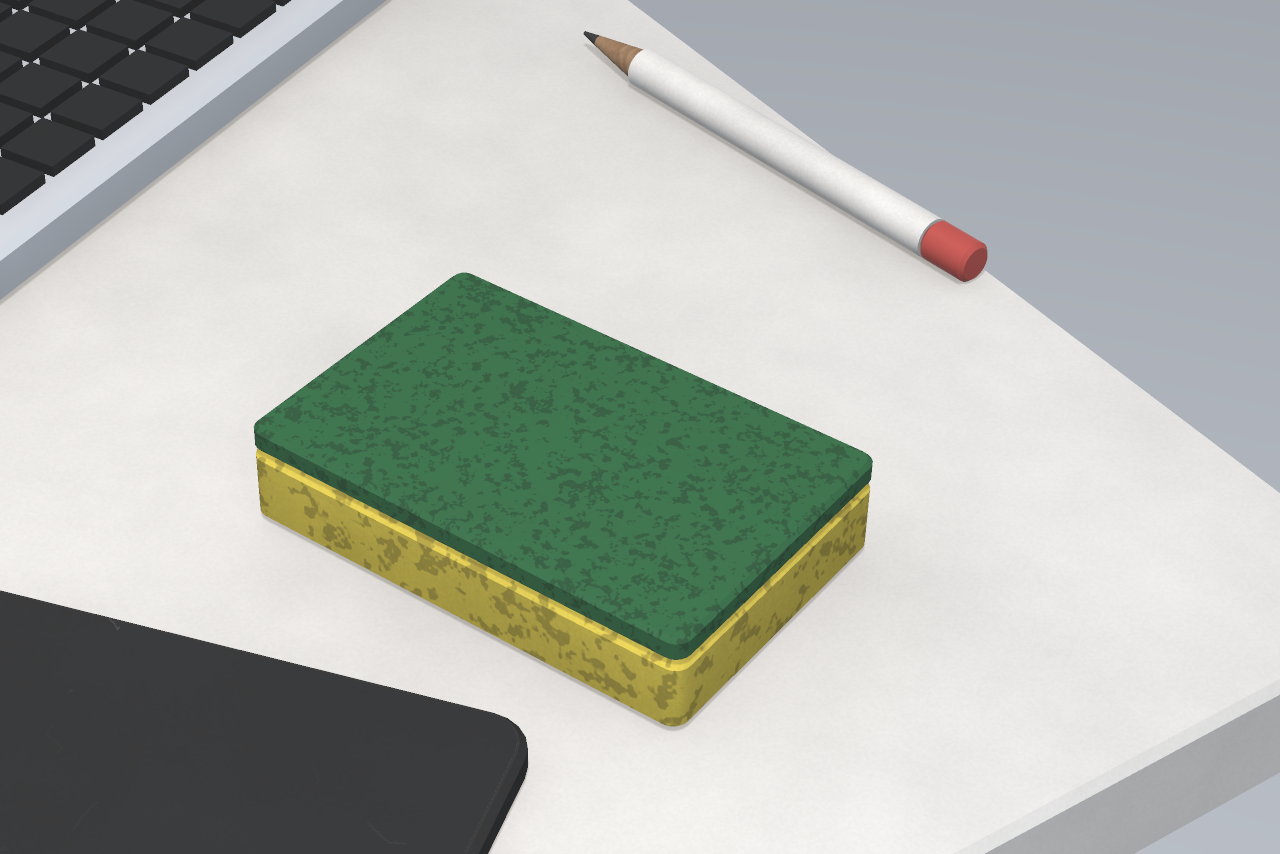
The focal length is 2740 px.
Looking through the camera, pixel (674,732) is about 53.7 cm away.
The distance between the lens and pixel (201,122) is 69.0 cm.
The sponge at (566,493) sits 55.4 cm from the camera.
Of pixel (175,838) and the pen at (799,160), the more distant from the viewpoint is the pen at (799,160).
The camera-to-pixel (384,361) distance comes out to 58.7 cm.
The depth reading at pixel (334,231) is 66.8 cm.
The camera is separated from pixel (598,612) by 53.0 cm.
